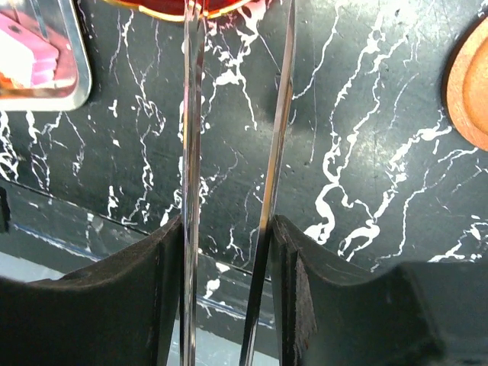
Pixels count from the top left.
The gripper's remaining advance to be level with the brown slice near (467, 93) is 0.094 metres.
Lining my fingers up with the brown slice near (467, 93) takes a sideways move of 0.163 metres to the right.
